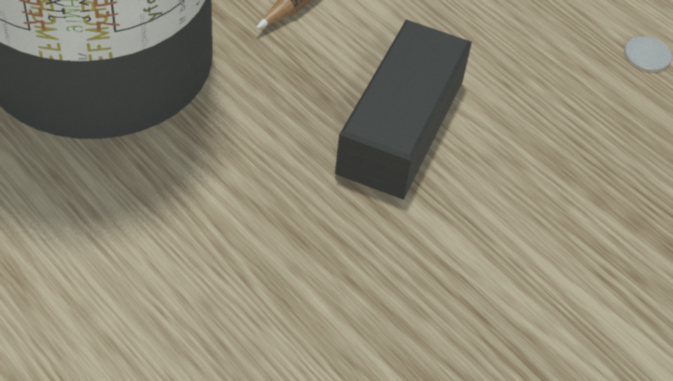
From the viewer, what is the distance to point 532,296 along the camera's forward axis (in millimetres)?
370

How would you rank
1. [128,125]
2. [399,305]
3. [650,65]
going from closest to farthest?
1. [399,305]
2. [128,125]
3. [650,65]

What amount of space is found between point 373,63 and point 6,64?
14.0 cm

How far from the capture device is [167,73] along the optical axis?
1.278ft

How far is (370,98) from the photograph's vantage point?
1.273 feet

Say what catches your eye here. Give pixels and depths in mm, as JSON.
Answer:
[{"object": "block", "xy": [402, 109], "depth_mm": 386}]

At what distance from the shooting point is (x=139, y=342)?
0.348m

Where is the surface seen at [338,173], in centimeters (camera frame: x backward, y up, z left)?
(-39.4, 0.6, -0.1)

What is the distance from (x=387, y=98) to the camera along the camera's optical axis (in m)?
0.389

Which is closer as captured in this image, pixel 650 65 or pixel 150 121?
pixel 150 121

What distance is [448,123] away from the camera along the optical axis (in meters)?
0.416

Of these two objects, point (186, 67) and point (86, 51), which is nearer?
point (86, 51)

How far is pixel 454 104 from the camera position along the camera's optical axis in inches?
16.64

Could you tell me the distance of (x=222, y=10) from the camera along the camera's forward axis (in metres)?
0.446

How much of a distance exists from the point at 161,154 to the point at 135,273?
2.06 inches

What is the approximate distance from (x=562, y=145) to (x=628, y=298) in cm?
6.9

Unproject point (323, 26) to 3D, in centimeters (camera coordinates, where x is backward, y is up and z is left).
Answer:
(-44.4, 6.6, 0.5)

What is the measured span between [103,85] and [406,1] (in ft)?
0.465
